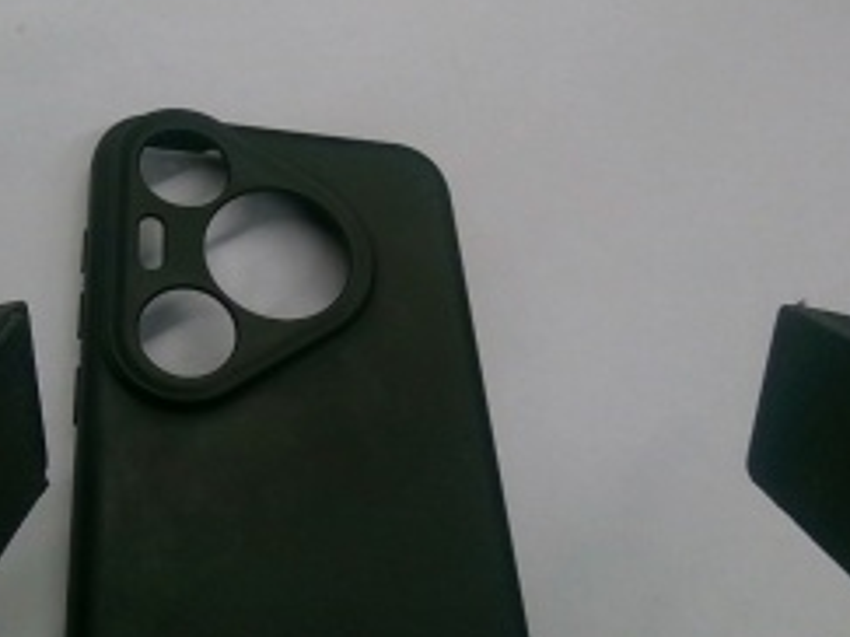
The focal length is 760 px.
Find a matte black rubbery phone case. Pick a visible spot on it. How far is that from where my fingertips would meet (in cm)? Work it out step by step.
Where the fingertips would meet: at (382, 336), depth ≈ 11.2 cm
Matte black rubbery phone case: at (295, 589), depth ≈ 12.8 cm
Forward = object depth - fingertip depth = 12.8 - 11.2 = 1.6 cm
Right of the fingertips ≈ -1.3 cm
Down from the fingertips ≈ 4.3 cm
Total distance = √(forward² + right² + down²) = √(1.6² + (-1.3)² + 4.3²) = 4.8 cm
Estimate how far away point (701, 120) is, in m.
0.223
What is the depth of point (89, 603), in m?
0.119
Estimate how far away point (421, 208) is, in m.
0.168
